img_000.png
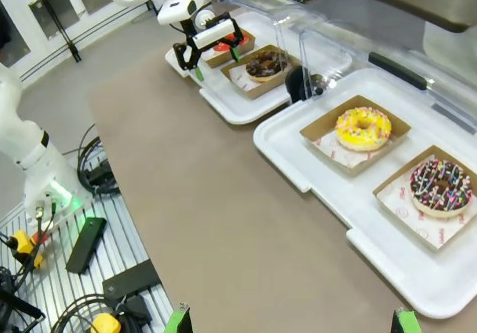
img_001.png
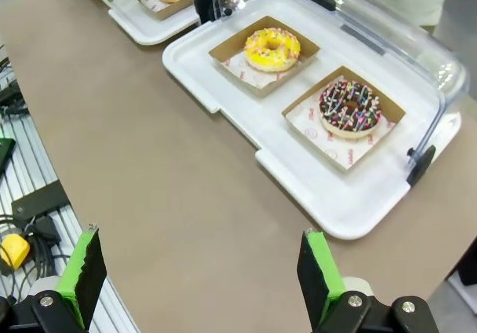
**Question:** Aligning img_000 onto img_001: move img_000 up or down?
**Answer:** up

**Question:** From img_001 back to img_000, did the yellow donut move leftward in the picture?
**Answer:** no

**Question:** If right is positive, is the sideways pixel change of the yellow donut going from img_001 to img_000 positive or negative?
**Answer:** positive

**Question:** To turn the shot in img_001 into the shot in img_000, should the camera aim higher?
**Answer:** yes

